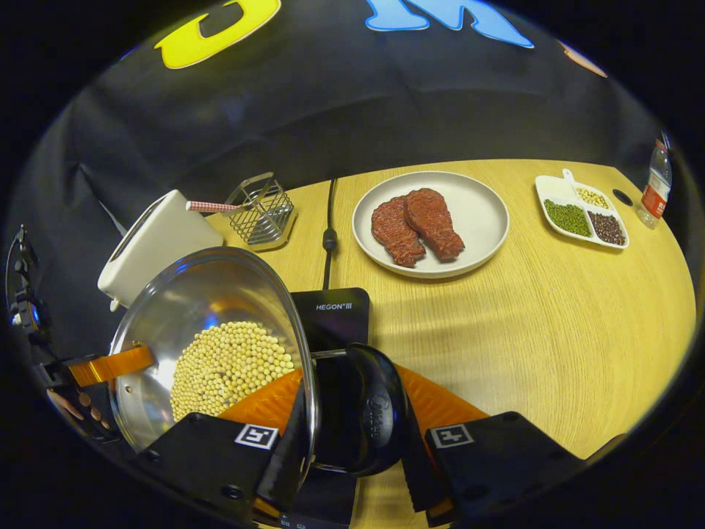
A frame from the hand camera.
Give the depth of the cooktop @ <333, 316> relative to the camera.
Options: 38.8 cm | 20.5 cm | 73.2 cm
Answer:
20.5 cm
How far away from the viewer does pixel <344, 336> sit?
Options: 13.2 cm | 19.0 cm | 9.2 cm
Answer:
19.0 cm
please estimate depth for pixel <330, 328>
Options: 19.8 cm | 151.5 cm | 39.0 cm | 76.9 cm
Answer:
19.8 cm
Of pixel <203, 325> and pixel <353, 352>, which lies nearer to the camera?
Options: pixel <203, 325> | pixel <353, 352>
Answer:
pixel <353, 352>
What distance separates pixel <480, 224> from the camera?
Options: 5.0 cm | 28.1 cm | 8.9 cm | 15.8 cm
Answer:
28.1 cm
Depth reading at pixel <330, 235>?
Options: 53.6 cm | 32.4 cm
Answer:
32.4 cm
